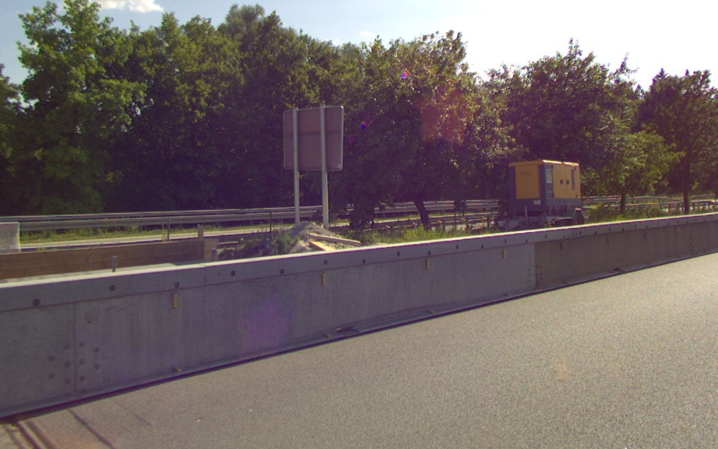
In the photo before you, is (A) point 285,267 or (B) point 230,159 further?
(B) point 230,159

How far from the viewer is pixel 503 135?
20017mm

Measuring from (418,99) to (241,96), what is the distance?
21686 mm

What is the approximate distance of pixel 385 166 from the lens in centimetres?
1701

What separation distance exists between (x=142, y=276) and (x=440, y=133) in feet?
31.8

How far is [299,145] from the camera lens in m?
12.9

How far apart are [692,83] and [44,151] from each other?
3459 cm

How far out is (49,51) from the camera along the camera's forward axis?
82.2 feet

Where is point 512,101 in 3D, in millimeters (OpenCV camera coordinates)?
(5755, -4506, 22968)

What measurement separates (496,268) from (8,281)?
257 inches

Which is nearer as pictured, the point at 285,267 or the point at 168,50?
the point at 285,267

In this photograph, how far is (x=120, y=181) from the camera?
102 feet

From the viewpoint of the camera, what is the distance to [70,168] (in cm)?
2771

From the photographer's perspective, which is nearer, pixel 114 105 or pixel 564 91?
pixel 564 91

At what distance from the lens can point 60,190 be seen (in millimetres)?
28925

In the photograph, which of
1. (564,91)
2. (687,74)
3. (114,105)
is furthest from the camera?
(687,74)

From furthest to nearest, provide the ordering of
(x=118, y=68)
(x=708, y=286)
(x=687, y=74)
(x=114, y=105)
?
(x=687, y=74) → (x=118, y=68) → (x=114, y=105) → (x=708, y=286)

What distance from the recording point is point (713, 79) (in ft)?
113

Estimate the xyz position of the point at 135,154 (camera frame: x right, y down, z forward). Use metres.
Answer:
(-12.59, -3.79, 32.88)

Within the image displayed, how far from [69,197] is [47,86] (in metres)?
5.37

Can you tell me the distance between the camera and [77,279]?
27.6 feet

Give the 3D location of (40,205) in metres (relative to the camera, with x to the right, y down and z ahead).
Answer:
(-15.08, -0.85, 27.42)

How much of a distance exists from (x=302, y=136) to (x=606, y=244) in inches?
249
